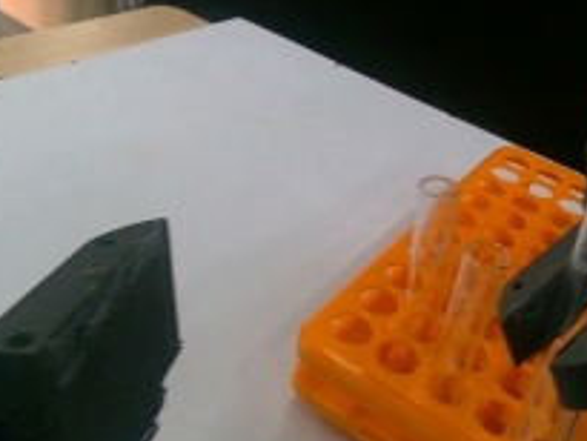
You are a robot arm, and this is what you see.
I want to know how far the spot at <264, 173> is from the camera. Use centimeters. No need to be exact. It's roughly 43 cm from the lens.
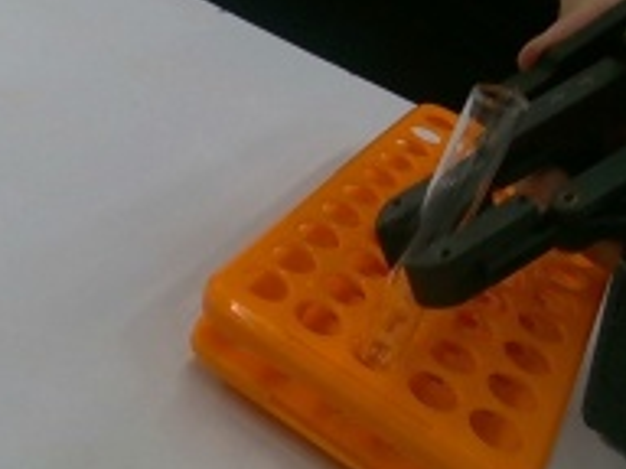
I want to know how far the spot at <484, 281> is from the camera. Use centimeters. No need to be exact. It's roughly 22 cm from the lens.
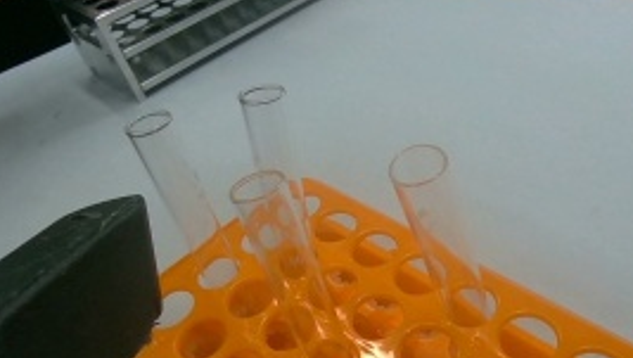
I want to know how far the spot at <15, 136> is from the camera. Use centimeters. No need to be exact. It's roughly 45 cm from the lens.
